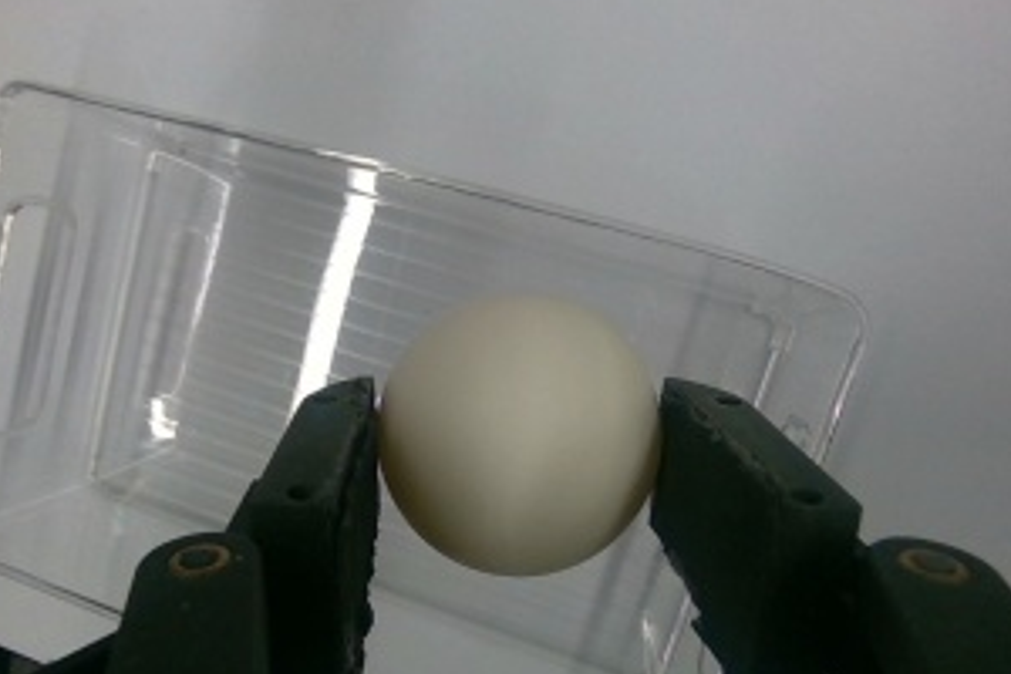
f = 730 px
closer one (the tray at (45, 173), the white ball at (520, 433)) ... the white ball
